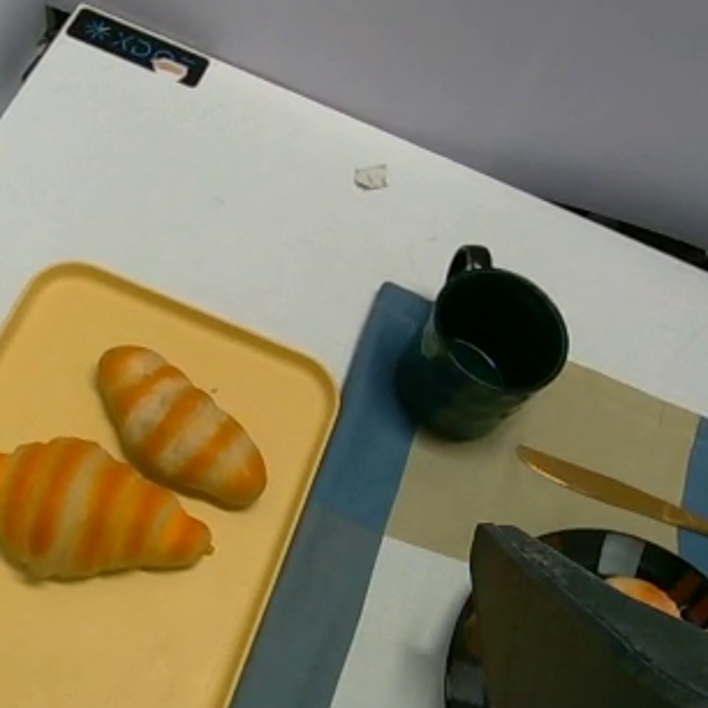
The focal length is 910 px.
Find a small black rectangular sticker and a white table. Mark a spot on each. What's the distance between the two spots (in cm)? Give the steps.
Small black rectangular sticker: at (128, 45), depth ≈ 71.5 cm
White table: at (225, 202), depth ≈ 67.0 cm
Gap in the image plane ≈ 15.8 cm
Depth gap = 71.5 - 67.0 = 4.5 cm
Distance = sqrt(gap in the image plane^2 + depth gap^2) = sqrt(15.8^2 + 4.5^2) = 16.4 cm
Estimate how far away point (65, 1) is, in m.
0.726
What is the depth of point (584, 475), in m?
0.629
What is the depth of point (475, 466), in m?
0.616
